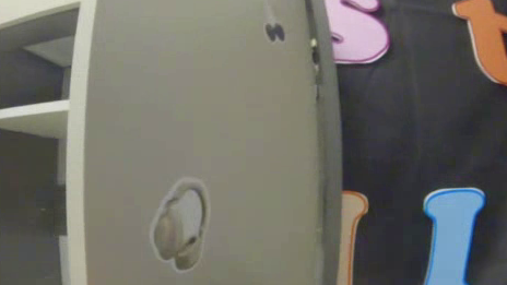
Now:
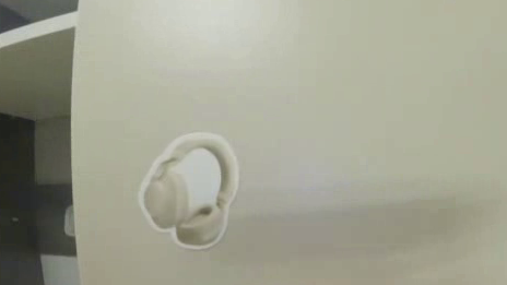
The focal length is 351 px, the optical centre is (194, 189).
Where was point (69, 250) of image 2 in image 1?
hidden
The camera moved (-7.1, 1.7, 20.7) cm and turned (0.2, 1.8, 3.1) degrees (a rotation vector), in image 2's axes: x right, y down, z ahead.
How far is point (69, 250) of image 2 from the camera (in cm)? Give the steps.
Match in image 1: hidden, so can't triangulate
Estimated depth: about 49.4 cm
